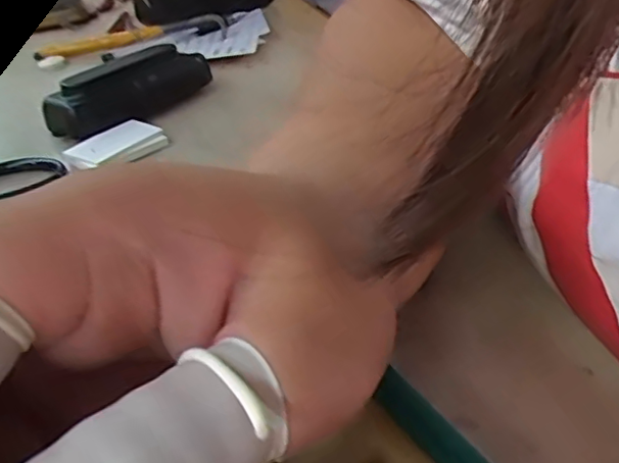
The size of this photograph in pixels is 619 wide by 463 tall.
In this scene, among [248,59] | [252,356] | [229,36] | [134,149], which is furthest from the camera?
[229,36]

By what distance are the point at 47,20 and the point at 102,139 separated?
0.261 meters

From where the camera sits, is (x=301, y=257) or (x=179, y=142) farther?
(x=179, y=142)

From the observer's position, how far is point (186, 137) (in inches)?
14.56

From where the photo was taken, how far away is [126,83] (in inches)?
14.71

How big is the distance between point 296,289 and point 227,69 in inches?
14.17

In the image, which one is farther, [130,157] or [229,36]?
[229,36]

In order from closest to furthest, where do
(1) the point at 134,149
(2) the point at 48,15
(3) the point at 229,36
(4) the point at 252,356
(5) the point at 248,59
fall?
(4) the point at 252,356, (1) the point at 134,149, (5) the point at 248,59, (3) the point at 229,36, (2) the point at 48,15

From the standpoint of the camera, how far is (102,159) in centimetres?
34.4

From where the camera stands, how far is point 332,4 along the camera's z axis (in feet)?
3.181

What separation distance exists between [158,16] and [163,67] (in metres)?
0.152

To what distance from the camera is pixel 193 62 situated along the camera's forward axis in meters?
0.407

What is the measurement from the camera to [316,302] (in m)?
0.103

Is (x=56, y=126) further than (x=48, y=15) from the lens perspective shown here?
No

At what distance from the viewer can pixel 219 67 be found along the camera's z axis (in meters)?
0.441

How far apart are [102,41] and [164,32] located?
0.049 meters

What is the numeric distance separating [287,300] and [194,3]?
49.7 centimetres

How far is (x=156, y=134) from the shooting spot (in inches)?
14.16

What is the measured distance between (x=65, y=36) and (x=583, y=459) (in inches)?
20.35

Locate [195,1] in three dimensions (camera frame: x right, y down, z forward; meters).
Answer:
(-0.099, -0.201, 0.536)

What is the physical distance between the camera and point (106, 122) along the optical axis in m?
0.363

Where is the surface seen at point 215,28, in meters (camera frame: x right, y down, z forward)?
(-0.079, -0.171, 0.514)

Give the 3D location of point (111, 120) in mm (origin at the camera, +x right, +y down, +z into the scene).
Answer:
(-117, -66, 364)
